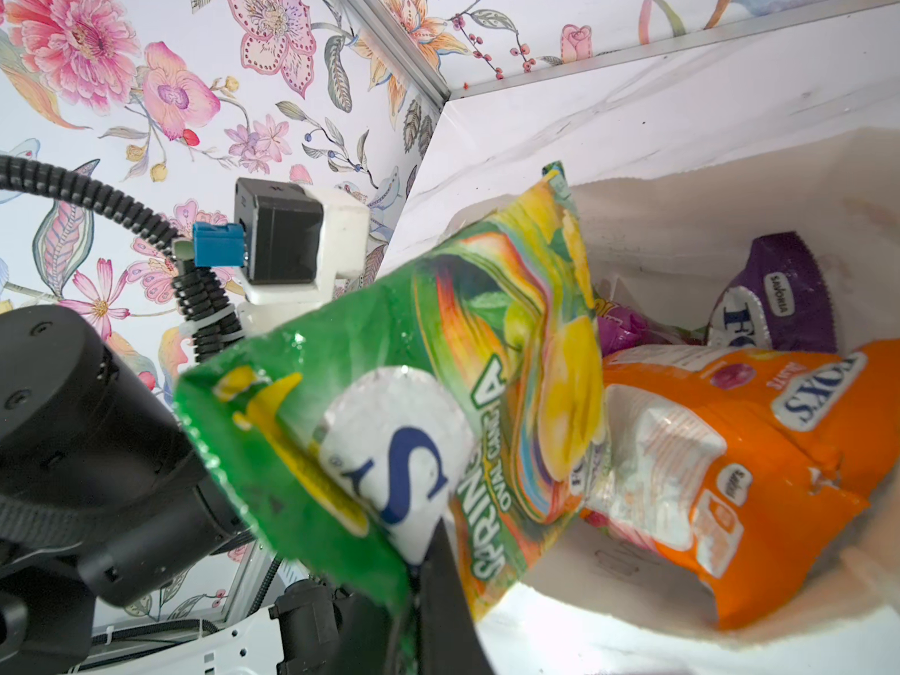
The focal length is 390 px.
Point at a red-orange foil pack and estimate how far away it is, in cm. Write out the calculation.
Pixel: (759, 440)
Endpoints: (745, 348), (752, 620)
Apparent size = √((752 − 745)² + (620 − 348)²) = 272 px
Actual size ≈ 10.7 cm
Distance = focal length × actual size ÷ apparent size = 390 × 10.7 ÷ 272 = 15.3 cm
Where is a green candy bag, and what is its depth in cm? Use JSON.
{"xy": [377, 430], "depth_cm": 7.0}
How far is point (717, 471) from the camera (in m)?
0.141
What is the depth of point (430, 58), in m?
0.704
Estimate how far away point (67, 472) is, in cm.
11.0
